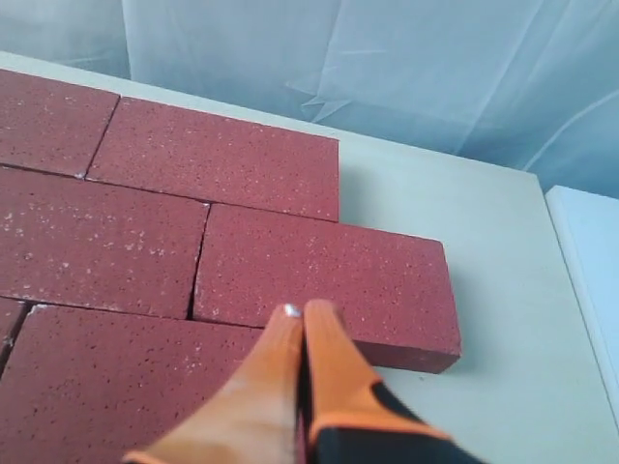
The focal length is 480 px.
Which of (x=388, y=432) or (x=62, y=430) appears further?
(x=62, y=430)

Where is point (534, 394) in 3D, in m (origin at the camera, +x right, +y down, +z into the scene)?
(0.219, 0.178, 0.466)

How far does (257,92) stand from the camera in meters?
0.64

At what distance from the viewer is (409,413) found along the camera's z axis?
73mm

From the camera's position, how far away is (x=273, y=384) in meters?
0.08

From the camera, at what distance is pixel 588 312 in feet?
1.76

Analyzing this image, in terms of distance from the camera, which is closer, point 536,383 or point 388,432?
point 388,432

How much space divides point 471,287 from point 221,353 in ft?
0.96

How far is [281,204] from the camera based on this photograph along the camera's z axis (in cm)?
46.4

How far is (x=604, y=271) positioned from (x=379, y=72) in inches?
14.21

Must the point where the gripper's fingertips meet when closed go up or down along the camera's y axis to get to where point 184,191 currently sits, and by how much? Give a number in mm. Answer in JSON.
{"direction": "up", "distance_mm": 50}

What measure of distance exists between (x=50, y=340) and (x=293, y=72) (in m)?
0.42

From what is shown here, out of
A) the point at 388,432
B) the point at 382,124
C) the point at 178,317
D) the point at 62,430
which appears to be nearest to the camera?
the point at 388,432

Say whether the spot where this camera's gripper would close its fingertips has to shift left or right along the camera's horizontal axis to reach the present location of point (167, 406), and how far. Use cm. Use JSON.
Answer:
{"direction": "left", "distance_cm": 9.7}

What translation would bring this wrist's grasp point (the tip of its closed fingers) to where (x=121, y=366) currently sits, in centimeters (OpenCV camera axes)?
(-13.3, 8.0, 22.3)

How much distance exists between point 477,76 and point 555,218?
20.9cm

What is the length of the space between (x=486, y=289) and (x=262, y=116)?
33.9 cm

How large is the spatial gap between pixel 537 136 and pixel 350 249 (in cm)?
39.2

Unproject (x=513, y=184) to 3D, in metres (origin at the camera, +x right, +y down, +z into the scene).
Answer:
(0.276, -0.036, 0.645)

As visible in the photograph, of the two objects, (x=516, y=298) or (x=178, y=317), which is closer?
(x=178, y=317)

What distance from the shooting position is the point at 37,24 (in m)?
0.59

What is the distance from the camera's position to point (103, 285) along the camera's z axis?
37.7 centimetres

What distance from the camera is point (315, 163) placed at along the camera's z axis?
20.06 inches

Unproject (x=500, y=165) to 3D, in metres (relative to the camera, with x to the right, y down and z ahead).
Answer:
(0.292, -0.069, 0.728)

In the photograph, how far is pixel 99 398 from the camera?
0.33m

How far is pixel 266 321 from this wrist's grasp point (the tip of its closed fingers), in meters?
0.28

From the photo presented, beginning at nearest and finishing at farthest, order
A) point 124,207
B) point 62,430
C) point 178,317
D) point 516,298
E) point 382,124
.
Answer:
point 62,430
point 178,317
point 124,207
point 516,298
point 382,124
